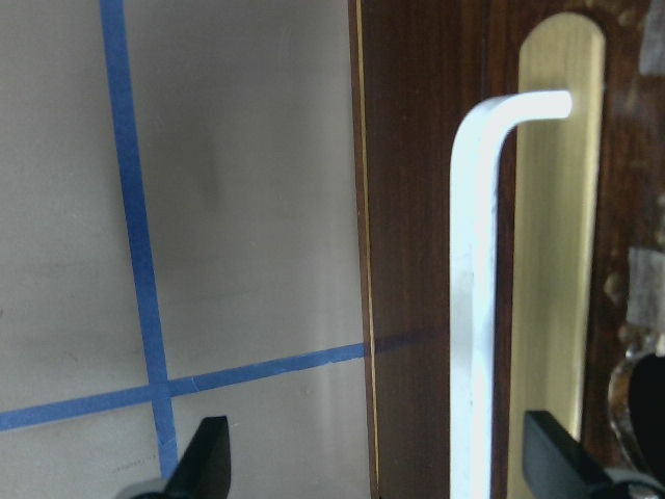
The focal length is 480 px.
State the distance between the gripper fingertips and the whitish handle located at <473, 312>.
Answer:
5.3 cm
